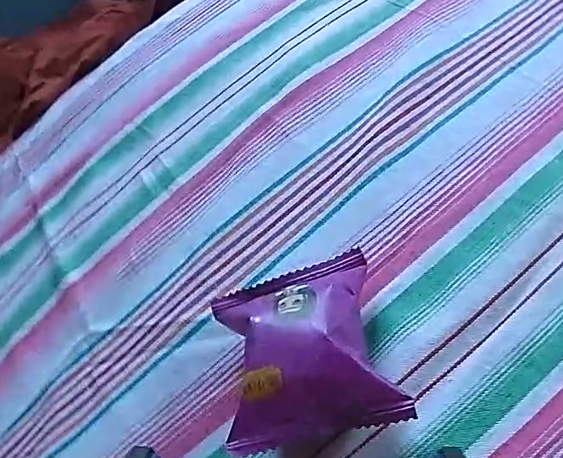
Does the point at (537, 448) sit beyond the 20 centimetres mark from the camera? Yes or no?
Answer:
no
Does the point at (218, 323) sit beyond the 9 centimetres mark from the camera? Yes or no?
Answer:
yes
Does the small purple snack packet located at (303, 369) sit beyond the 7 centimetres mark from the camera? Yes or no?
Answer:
yes
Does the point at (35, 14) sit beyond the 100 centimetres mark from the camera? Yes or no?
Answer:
no
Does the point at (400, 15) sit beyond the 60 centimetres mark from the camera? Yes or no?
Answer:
no
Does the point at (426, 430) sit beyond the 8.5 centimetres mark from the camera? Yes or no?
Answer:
yes
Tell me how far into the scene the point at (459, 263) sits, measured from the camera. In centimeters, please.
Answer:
17.7 centimetres
